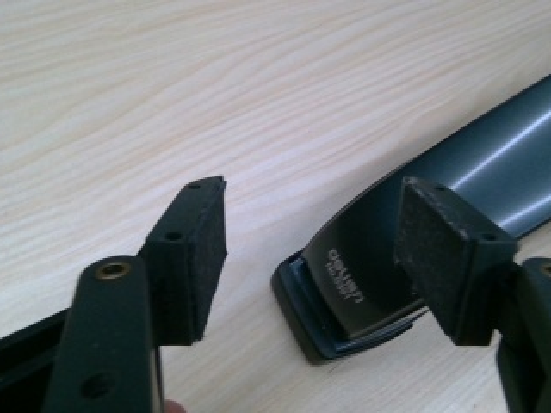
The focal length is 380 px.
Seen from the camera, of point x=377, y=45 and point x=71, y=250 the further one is point x=377, y=45.
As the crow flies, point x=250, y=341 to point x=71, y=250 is 9.1 cm.
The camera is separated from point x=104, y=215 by 18.2 cm.
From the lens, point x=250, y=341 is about 16.1 cm away.
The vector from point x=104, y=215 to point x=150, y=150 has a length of 4.3 cm.
